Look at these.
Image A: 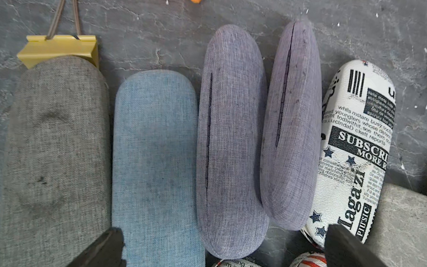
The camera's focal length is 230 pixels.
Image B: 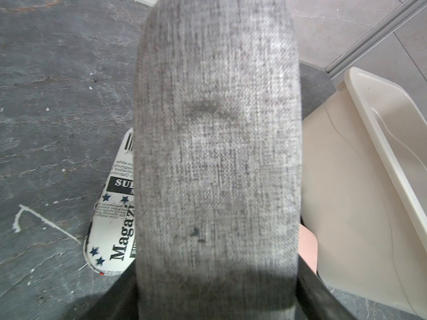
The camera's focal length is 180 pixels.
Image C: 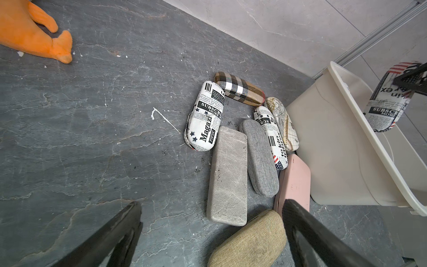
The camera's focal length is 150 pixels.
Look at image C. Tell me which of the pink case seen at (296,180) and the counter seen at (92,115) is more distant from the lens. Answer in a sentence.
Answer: Of the pink case seen at (296,180) and the counter seen at (92,115), the camera is farther from the pink case.
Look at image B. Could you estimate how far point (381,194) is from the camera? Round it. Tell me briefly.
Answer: Point (381,194) is at a depth of 22 cm.
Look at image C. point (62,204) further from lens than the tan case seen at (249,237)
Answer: No
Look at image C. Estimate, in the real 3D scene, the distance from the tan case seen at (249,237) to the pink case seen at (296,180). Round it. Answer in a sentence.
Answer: The direct distance between the tan case seen at (249,237) and the pink case seen at (296,180) works out to 18 cm.
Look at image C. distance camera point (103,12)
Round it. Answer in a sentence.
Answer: Relative to the camera, point (103,12) sits at a depth of 33 cm.
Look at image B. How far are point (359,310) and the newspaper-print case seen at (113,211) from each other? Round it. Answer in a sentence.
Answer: A straight line from point (359,310) to the newspaper-print case seen at (113,211) would be 45 cm long.
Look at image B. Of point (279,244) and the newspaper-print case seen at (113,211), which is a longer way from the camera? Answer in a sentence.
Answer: Between point (279,244) and the newspaper-print case seen at (113,211), the object deeper in the scene is the newspaper-print case seen at (113,211).
